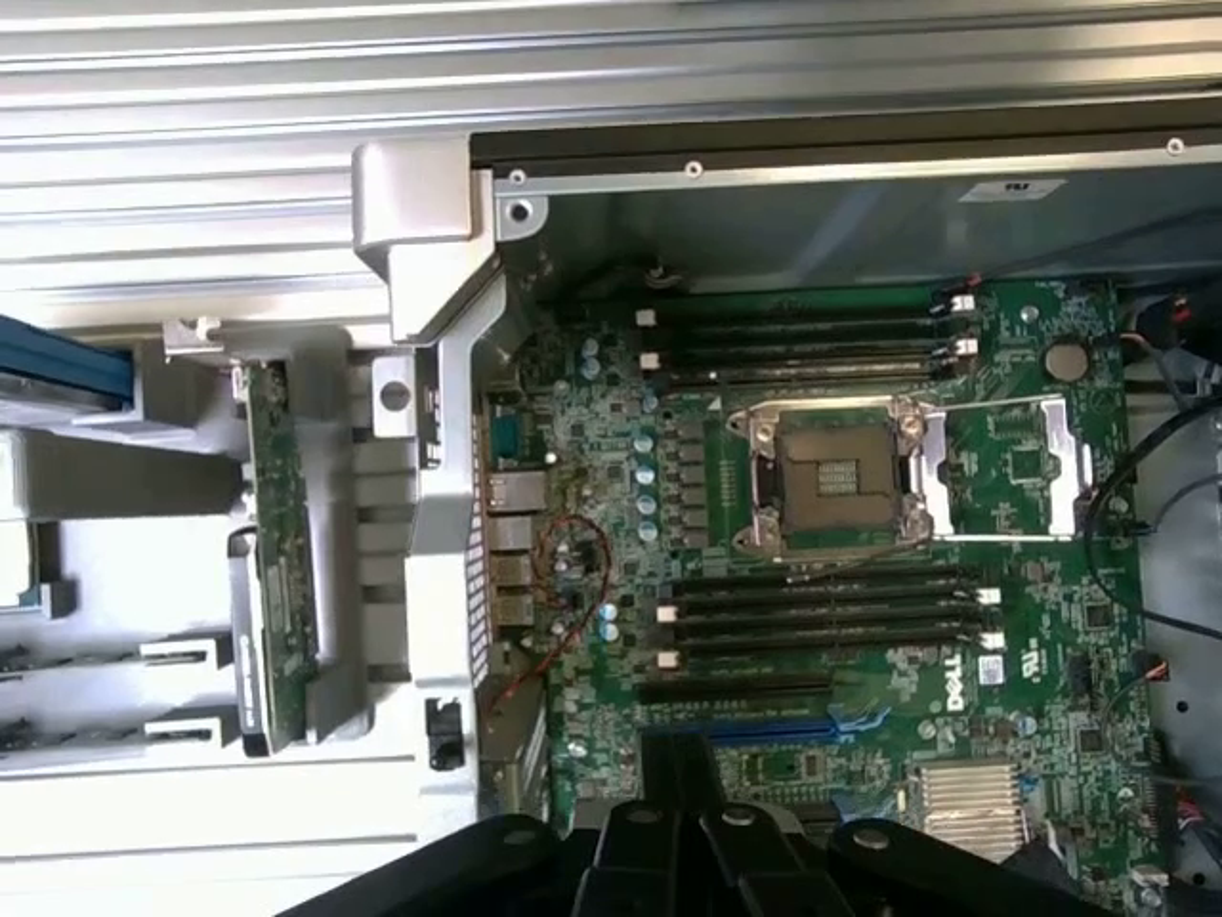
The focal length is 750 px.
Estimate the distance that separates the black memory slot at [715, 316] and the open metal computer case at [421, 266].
Roughly 18.1 centimeters in a straight line.

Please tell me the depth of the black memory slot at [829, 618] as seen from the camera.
The camera is 35.6 centimeters from the black memory slot at [829, 618].

